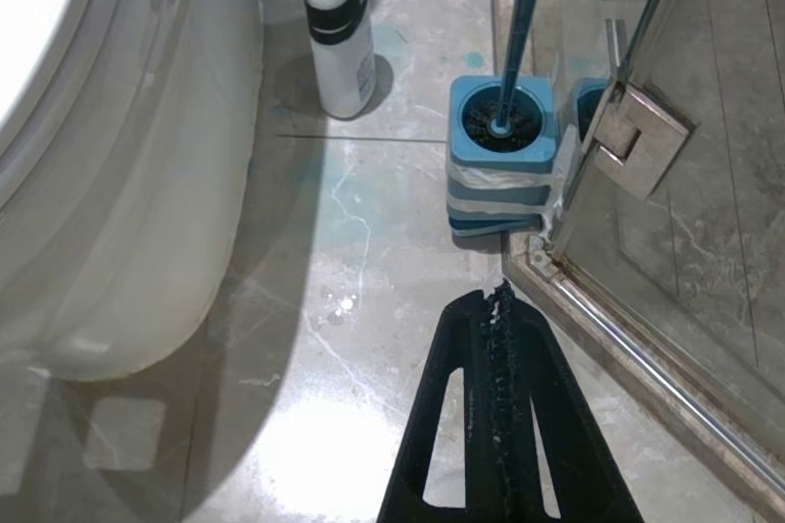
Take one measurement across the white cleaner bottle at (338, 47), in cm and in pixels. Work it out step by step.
Physical span ≈ 6.9 cm
Edge pixels: (312, 50), (372, 44)
Span in the image = √((372 − 312)² + (50 − 44)²) = 60 px
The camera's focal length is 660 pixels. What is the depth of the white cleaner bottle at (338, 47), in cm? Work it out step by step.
Distance = focal length × physical span ÷ span in the image = 660 × 6.9 ÷ 60 = 75.9 cm
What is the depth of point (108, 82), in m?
0.344
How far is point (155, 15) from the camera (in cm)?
37.2
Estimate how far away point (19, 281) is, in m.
0.353
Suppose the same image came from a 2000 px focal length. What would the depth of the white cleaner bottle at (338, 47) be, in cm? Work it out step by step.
Distance = focal length × physical span ÷ span in the image = 2000 × 6.9 ÷ 60 = 230.0 cm
